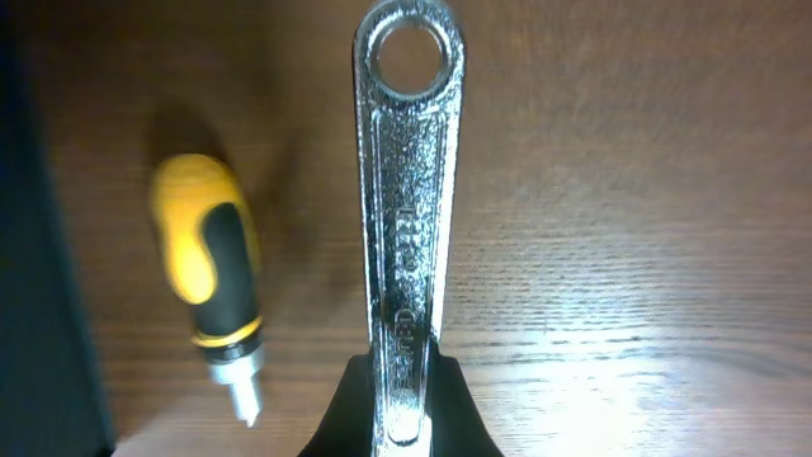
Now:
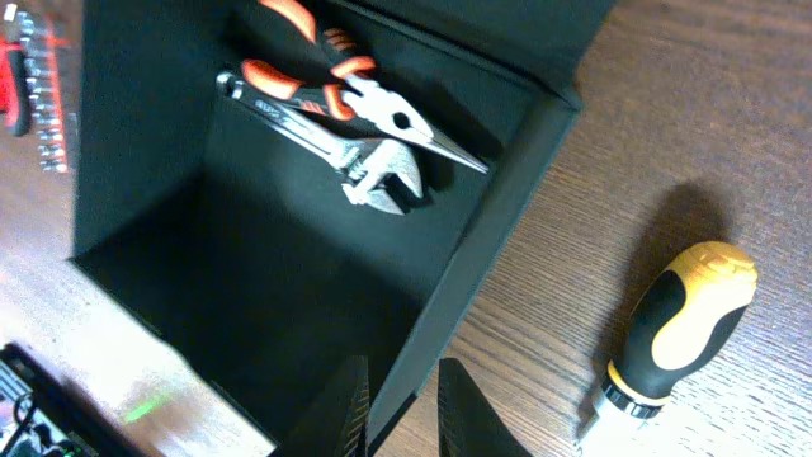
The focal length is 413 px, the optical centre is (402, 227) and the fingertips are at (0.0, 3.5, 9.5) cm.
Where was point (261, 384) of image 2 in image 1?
out of view
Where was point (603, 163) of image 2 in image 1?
[75, 127]
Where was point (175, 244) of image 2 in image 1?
out of view
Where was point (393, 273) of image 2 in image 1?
out of view
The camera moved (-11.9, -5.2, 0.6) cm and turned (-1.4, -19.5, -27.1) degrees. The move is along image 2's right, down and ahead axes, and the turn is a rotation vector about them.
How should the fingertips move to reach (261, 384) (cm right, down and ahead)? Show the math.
Same point in image 1: out of view, so can't triangulate
Depth ≈ 20.4 cm
Right of the camera = (x - centre x) · depth / focal length = (261 - 402) · 20.4 / 413 = -7.0 cm
Down from the camera = (y - centre y) · depth / focal length = (384 - 227) · 20.4 / 413 = 7.8 cm
From the fingertips = (right, down, depth) - fingertips = (-7.0, 7.8, 20.4) - (0.0, 3.5, 9.5) = (-7.0, 4.3, 10.9) cm
Between the fingers? no
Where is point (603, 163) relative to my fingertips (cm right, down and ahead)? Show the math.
Same point in image 1: (75, 127)
Lens distortion: small
Without the rotation = (75, 127) rotated by (1.4, 19.5, 27.1) degrees = (322, 44)
Disparity in x = 322 - 603 = -281 px
Pixels from centre = 322 - 402 = -80 px
Depth = (focal length · move right - pixels from centre · move ahead) / disparity = (413 · (-11.9) - (-80) · 0.6) / (-281) = (-4914.7 - (-48)) / (-281) = -4866.7 / (-281) = 17.3 cm
Right of the camera = (x - centre x) · depth / focal length = (603 - 402) · 17.3 / 413 = 8.4 cm
Down from the camera = (y - centre y) · depth / focal length = (163 - 227) · 17.3 / 413 = -2.7 cm
From the fingertips = (right, down, depth) - fingertips = (8.4, -2.7, 17.3) - (0.0, 3.5, 9.5) = (8.4, -6.2, 7.8) cm
Between the fingers? no
